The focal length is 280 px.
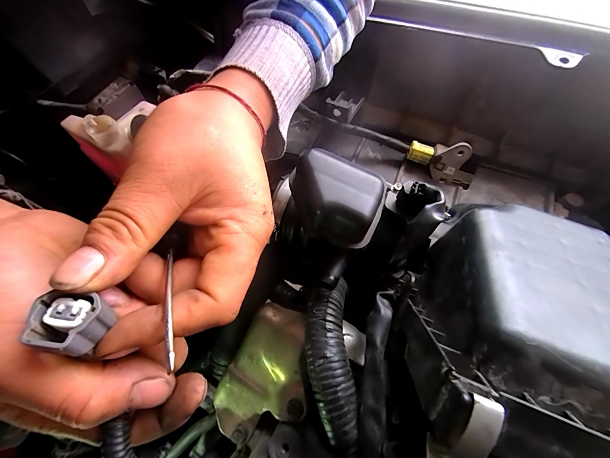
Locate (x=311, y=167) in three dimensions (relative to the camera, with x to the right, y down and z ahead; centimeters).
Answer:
(0.5, -4.2, 19.5)

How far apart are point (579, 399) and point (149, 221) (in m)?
0.182

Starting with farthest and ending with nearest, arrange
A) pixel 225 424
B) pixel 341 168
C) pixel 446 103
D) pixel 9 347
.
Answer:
1. pixel 446 103
2. pixel 225 424
3. pixel 341 168
4. pixel 9 347

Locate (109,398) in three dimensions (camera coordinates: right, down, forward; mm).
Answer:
(-76, 66, 110)

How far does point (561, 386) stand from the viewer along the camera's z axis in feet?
0.349

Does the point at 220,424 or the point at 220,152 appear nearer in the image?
the point at 220,152

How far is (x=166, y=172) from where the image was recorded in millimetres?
123

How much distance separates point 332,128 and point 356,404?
28.9 centimetres

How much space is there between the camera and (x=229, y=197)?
0.430 ft

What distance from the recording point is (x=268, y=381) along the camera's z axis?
8.95 inches

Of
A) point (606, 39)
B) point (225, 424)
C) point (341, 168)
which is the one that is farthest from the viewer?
point (606, 39)

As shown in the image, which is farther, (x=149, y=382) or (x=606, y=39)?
(x=606, y=39)

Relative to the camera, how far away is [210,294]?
119 mm

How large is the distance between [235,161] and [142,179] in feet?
0.133

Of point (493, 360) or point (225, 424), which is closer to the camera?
point (493, 360)

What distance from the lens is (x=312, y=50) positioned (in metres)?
0.200

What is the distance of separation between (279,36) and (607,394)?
0.241 metres

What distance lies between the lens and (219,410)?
9.33 inches

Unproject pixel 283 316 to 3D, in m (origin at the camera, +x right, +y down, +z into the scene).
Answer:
(-0.018, 0.074, 0.237)

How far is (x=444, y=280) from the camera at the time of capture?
6.69 inches

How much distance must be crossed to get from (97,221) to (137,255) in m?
0.020

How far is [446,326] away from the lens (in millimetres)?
149

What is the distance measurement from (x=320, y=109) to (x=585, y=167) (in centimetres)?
31.6
